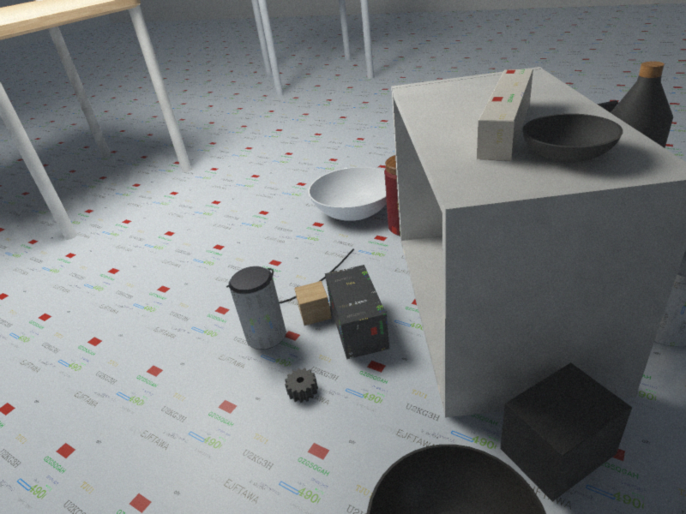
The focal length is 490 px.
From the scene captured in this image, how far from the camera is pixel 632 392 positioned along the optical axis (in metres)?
0.615

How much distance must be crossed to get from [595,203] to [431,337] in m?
0.340

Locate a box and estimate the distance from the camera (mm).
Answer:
(358, 312), 709 mm

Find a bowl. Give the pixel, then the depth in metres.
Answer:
(350, 193), 1.147 metres

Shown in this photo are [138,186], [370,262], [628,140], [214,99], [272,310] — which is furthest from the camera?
[214,99]

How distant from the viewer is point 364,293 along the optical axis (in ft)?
2.436

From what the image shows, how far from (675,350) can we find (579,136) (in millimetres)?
357

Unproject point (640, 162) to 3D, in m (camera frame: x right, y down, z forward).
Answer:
(0.297, -0.095, 0.486)

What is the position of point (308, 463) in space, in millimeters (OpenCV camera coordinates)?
(-43, 254, 599)

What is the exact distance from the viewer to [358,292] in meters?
0.746

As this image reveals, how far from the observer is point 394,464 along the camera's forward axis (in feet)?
1.730

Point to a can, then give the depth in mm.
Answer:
[258,307], 717 mm

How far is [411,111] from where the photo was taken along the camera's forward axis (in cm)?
68.8

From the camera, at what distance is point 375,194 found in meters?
1.125

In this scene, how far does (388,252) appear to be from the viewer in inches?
37.48

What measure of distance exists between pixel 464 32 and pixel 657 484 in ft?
8.003

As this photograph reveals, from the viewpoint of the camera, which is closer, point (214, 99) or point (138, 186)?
point (138, 186)

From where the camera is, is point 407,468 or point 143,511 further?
point 143,511

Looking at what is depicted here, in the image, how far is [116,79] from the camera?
2564 millimetres

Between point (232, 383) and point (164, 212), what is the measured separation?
642mm
